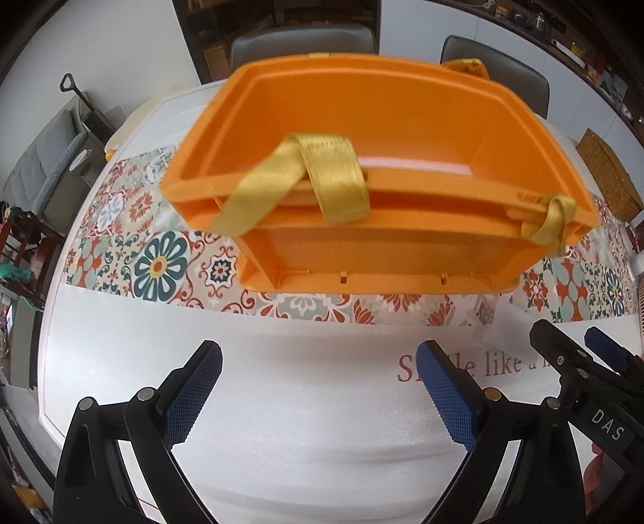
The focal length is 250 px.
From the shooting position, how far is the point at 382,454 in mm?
169

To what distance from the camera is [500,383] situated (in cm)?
18.1

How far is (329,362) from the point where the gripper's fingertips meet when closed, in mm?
86

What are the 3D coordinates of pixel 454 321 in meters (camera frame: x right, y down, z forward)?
(0.130, 0.045, 0.210)

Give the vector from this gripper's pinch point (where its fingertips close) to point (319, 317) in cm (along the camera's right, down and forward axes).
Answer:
(0.1, 0.5, 9.1)

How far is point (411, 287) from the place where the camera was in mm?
210

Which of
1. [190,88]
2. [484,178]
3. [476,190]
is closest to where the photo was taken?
[476,190]

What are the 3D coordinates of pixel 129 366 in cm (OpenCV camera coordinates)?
(-21.8, 10.6, 20.9)

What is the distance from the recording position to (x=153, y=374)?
0.206 metres

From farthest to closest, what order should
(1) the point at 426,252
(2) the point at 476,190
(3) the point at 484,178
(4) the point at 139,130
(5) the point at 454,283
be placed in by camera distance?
(4) the point at 139,130
(3) the point at 484,178
(5) the point at 454,283
(1) the point at 426,252
(2) the point at 476,190

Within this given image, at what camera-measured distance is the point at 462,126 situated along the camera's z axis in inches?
8.29

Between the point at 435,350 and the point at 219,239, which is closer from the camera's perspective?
the point at 435,350

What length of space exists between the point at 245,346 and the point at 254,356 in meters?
0.012

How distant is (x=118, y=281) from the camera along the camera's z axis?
0.828 feet

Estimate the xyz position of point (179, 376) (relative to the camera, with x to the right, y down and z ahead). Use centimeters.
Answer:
(-5.3, 3.9, 7.8)

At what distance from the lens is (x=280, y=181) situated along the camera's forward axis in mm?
95

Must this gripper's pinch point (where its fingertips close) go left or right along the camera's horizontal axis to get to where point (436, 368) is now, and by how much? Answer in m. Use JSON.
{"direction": "right", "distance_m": 0.049}

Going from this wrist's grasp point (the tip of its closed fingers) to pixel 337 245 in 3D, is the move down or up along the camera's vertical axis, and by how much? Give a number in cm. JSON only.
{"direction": "up", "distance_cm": 5.5}

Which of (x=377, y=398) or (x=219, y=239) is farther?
(x=219, y=239)

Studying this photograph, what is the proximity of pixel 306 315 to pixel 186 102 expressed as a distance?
60.6cm

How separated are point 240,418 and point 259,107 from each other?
0.293 meters

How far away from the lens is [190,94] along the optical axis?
0.463m

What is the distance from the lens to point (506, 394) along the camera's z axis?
0.175 meters

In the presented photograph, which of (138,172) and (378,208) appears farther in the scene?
(138,172)

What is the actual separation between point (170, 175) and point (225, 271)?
14.8 cm

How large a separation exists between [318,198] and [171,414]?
0.097 metres
